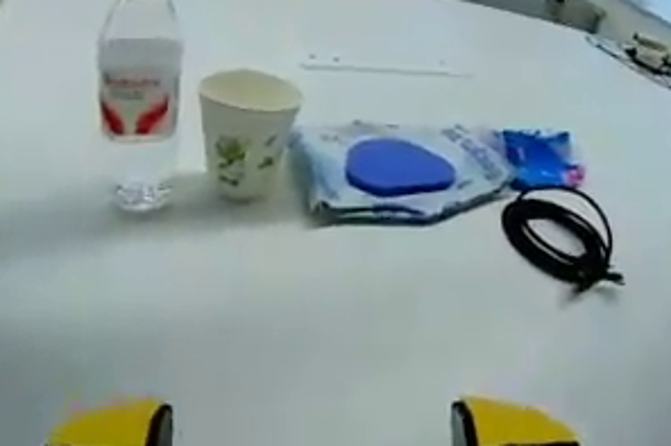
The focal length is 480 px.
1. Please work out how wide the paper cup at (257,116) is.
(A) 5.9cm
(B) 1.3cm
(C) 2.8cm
A
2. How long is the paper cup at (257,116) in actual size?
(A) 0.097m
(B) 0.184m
A
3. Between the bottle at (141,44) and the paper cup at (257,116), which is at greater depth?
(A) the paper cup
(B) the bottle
A
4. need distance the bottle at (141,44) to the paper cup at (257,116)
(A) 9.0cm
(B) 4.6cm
A
